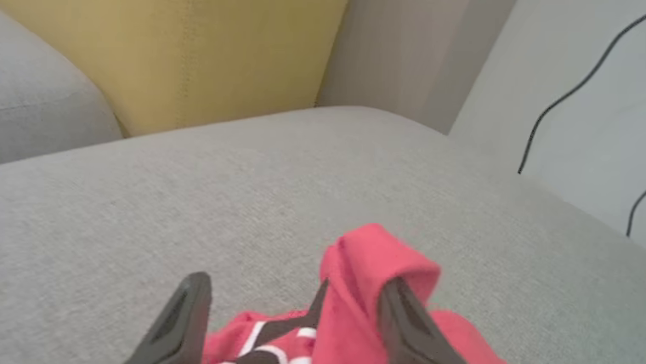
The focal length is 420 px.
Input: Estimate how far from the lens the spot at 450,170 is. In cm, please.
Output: 47.5 cm
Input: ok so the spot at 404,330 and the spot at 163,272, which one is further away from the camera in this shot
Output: the spot at 163,272
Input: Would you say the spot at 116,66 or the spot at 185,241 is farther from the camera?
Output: the spot at 116,66
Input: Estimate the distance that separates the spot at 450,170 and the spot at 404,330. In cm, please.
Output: 41.2 cm
